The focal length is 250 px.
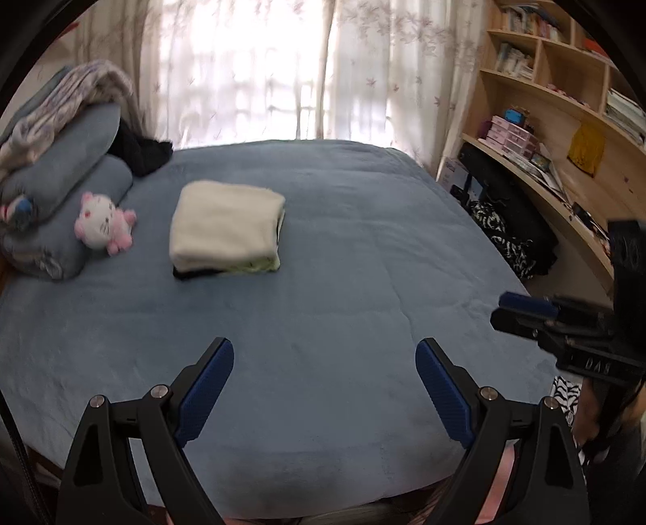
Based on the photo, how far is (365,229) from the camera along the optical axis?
0.75 m

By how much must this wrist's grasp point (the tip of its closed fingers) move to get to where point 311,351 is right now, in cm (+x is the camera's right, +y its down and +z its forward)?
(-1.9, 11.5, 34.2)

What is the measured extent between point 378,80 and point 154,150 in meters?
1.22

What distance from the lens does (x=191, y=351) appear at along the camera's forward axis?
17.00 inches

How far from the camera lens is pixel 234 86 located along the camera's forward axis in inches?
38.32

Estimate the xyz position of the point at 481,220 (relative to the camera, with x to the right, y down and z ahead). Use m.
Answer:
(0.821, -0.275, 1.072)

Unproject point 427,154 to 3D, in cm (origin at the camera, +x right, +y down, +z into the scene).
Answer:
(63.7, -72.4, 129.0)

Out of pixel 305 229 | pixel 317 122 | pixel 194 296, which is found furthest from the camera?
pixel 317 122

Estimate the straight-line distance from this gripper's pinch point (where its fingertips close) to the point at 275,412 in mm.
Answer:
328

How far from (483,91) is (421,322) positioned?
4.649 ft

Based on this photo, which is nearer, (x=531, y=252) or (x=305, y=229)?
(x=305, y=229)

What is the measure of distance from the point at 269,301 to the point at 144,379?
325 mm

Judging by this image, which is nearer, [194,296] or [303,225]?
[194,296]

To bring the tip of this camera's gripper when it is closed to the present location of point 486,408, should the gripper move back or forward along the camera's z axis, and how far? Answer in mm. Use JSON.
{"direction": "back", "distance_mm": 68}

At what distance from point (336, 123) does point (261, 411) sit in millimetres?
1406

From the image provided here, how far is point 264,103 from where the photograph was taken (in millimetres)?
1102

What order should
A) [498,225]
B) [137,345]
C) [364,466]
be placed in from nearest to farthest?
[364,466]
[137,345]
[498,225]

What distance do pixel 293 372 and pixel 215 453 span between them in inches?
8.30

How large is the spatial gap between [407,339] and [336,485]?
0.34 metres

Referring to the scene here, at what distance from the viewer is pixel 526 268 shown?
92.1cm

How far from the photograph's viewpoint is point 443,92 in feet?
3.30

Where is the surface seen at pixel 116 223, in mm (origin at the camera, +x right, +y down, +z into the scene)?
(-620, -154, 553)

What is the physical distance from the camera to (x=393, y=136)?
134.8 centimetres

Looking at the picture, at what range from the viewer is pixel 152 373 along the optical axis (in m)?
0.38

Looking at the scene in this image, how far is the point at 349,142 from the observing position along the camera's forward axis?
4.099ft

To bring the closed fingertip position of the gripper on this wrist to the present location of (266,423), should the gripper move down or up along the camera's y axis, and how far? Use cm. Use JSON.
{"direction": "down", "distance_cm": 21.6}

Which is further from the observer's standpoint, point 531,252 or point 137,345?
point 531,252
